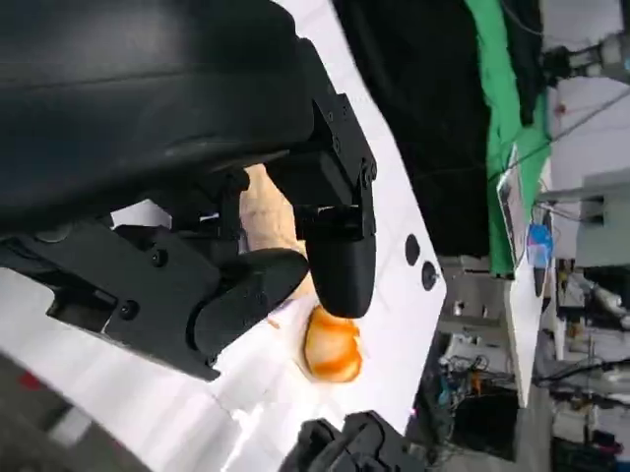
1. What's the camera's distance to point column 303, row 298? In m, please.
Close to 0.452 m.
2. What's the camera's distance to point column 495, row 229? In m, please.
Close to 0.939 m.
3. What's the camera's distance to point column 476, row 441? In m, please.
Close to 1.977 m.
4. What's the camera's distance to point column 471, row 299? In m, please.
Close to 2.375 m.
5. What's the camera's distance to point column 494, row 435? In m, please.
Close to 1.947 m.
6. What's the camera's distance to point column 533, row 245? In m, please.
Close to 1.198 m.
